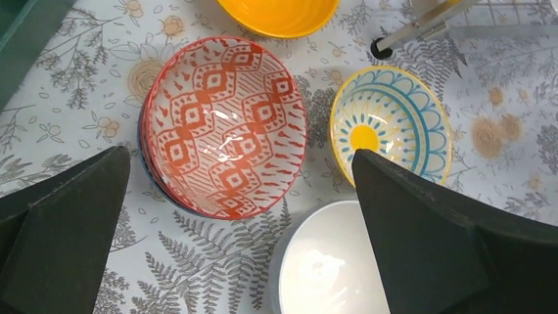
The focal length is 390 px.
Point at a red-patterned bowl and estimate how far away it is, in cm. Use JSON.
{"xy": [224, 116], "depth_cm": 29.4}
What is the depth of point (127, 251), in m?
0.291
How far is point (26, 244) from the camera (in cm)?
8.0
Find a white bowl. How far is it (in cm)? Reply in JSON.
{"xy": [328, 296], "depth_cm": 33.0}
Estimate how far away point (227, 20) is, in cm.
36.0
